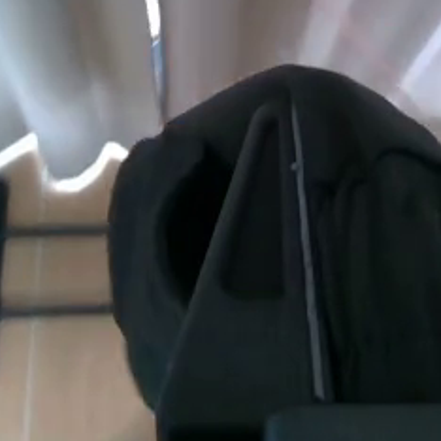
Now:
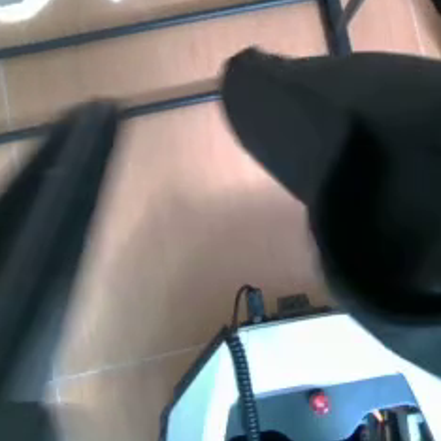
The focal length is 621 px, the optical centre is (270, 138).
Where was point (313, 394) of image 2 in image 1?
out of view
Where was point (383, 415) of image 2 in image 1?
out of view
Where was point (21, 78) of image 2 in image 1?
[56, 255]
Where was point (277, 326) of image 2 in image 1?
out of view
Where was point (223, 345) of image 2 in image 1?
out of view
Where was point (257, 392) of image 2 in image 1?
out of view
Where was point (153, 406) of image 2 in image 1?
out of view
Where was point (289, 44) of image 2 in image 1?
hidden
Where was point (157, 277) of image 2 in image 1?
out of view
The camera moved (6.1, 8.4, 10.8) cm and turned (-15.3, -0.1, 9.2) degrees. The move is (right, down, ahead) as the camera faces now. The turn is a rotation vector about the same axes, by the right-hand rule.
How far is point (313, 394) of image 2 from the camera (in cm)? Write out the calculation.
In image 1: out of view, so can't triangulate
Depth by eye ≈ 93.1 cm
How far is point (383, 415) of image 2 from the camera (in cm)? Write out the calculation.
In image 1: out of view, so can't triangulate
Depth by eye ≈ 100.1 cm
